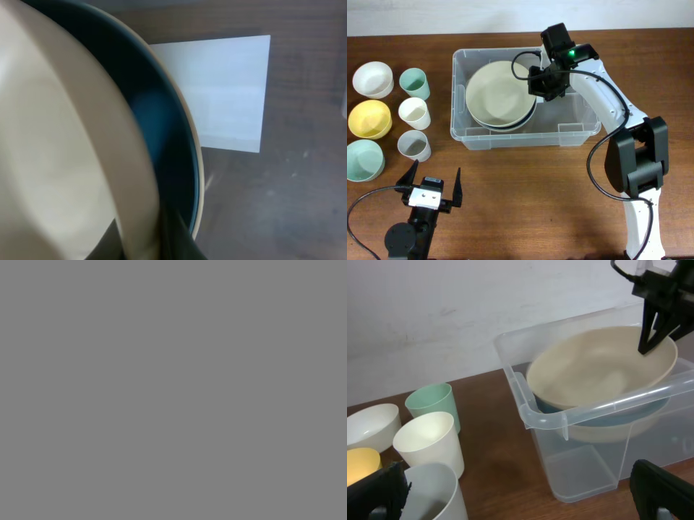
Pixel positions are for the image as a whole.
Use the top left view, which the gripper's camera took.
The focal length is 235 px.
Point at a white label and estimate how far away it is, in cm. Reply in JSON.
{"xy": [223, 95], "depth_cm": 15.7}
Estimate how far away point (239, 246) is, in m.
0.174
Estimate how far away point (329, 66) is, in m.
0.130
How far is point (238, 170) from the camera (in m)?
0.163
